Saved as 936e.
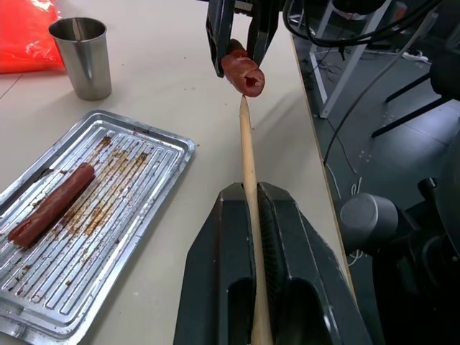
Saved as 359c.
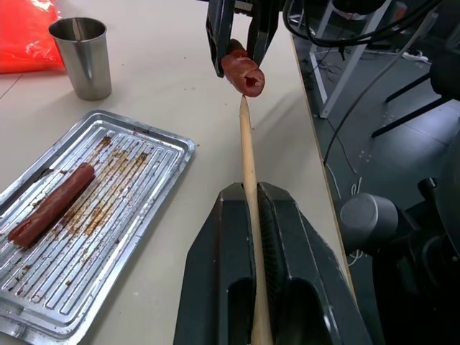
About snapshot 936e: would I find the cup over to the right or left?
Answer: left
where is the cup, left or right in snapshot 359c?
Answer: left
